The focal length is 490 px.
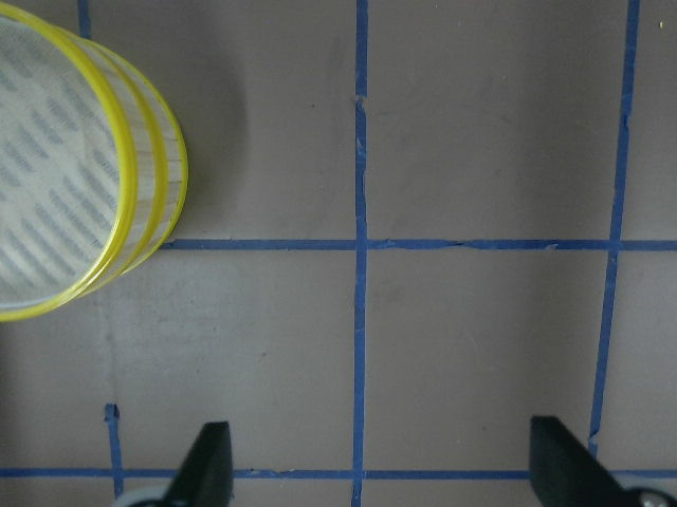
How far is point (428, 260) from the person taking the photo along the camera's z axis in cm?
46.2

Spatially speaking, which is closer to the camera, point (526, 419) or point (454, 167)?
point (454, 167)

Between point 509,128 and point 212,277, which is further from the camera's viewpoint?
point 212,277

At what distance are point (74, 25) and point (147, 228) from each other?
0.675ft

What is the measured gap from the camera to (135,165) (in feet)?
1.104

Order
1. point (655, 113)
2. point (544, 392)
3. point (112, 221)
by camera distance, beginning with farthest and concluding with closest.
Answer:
point (544, 392), point (655, 113), point (112, 221)

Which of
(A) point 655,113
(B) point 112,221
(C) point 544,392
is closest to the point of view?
(B) point 112,221

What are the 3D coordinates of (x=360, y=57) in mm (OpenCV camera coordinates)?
(17, -173, 433)

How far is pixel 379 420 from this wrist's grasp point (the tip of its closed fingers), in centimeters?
35.3

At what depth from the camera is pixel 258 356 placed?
48.3cm

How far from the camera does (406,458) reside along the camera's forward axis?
0.501m

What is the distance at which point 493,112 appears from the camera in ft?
1.436

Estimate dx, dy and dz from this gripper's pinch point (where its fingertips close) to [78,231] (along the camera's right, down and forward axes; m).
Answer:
(-0.211, -0.074, 0.214)

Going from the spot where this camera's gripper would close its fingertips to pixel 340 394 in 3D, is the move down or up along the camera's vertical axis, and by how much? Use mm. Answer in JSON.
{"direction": "down", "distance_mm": 83}

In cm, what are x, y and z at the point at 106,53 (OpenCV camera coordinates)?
(-18.9, -16.2, 39.6)

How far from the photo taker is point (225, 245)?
464mm

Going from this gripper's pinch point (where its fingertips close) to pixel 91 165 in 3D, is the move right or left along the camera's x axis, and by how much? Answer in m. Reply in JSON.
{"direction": "left", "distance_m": 0.197}

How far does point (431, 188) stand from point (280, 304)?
179mm

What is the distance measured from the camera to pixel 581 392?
0.488 meters

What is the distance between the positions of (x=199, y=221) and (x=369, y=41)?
0.223m

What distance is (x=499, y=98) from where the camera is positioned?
436mm

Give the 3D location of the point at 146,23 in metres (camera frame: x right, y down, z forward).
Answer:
(-0.170, -0.202, 0.429)

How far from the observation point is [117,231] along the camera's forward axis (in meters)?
0.341

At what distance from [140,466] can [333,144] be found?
1.247 ft

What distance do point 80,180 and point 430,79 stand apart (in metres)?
0.298

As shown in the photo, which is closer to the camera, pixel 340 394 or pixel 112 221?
pixel 112 221

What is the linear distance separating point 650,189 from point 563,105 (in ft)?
0.372
